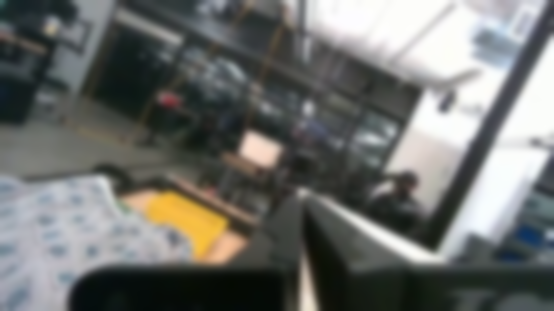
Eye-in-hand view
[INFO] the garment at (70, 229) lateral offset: 21.2 cm to the left
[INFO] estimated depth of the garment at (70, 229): 26.8 cm
